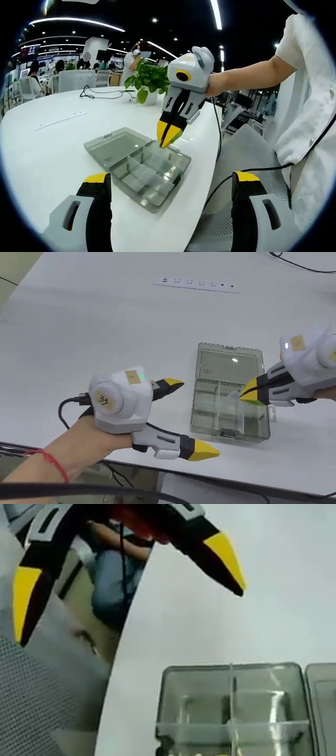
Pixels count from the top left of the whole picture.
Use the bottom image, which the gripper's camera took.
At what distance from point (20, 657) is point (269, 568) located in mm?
334

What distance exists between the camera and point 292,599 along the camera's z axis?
0.957 ft

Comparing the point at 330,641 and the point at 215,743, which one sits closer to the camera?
the point at 215,743

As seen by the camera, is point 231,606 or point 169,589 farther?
point 169,589

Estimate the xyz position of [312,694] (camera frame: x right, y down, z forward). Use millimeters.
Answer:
(115, 52, 177)

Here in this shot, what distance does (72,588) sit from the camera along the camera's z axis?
191.0 cm

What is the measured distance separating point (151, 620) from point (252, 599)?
0.13m

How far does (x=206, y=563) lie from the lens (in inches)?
7.00

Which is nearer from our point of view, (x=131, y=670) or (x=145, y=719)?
(x=145, y=719)

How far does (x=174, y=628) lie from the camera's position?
1.003ft

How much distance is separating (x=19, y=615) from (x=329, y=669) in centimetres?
23.5

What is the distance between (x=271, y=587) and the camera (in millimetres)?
314

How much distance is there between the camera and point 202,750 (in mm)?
202

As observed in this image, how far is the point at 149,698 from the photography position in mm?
252

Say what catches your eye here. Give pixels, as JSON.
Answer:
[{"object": "divider", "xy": [232, 709]}]

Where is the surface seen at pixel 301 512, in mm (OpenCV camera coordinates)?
(269, -259, 447)

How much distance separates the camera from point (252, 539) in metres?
0.40

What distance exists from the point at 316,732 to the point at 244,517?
440mm
